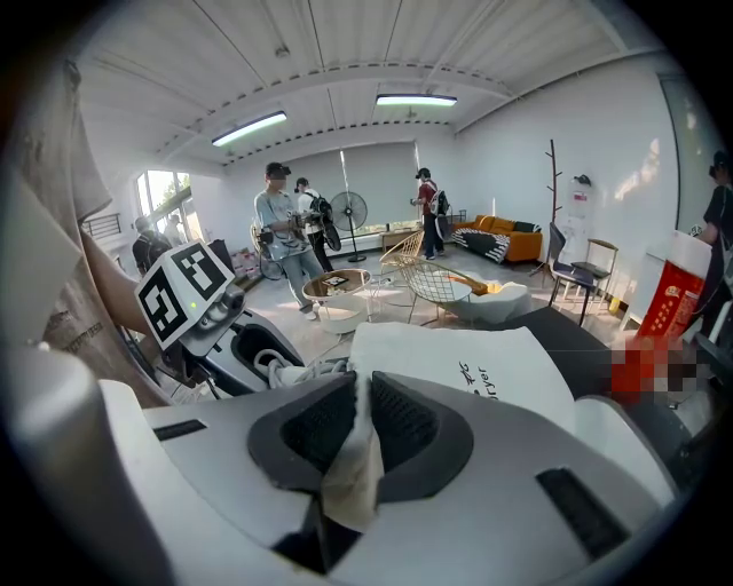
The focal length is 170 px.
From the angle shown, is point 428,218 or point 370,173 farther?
point 370,173

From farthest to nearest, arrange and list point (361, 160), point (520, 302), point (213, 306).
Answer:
point (361, 160) > point (520, 302) > point (213, 306)

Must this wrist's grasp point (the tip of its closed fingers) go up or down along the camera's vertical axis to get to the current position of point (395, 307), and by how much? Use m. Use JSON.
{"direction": "down", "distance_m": 0.144}

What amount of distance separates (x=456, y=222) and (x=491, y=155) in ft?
5.751

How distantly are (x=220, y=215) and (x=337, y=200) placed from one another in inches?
123.21

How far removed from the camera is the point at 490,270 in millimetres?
2211

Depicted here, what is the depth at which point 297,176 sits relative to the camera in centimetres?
349.0

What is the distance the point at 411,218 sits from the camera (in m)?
4.023

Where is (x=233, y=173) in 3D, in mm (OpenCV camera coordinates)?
(-3261, -2838, 3147)

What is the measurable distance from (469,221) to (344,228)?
299.2 cm

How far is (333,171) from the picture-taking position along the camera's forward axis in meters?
3.494

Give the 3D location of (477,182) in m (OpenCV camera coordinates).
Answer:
(2.416, -2.313, 3.032)

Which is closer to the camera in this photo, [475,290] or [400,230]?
[475,290]

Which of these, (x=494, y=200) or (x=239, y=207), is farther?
(x=239, y=207)

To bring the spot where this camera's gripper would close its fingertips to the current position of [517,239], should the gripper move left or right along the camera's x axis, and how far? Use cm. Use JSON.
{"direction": "right", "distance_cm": 219.6}

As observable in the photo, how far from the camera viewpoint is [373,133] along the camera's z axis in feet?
10.205

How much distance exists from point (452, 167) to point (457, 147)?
1.780 ft

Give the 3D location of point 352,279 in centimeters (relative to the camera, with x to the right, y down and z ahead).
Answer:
(-12.8, -8.3, 160.4)

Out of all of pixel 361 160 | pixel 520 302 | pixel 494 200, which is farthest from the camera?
pixel 361 160

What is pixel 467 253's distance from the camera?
9.786 ft

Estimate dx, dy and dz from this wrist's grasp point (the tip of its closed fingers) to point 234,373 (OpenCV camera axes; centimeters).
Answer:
(-11.4, 2.6, 2.1)

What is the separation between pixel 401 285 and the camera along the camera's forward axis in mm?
2242

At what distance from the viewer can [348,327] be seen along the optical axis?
57.00 inches

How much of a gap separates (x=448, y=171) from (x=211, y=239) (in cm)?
630.6

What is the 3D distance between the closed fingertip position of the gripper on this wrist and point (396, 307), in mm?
1739

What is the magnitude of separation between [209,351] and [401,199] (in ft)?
14.530

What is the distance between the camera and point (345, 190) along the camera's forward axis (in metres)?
3.689
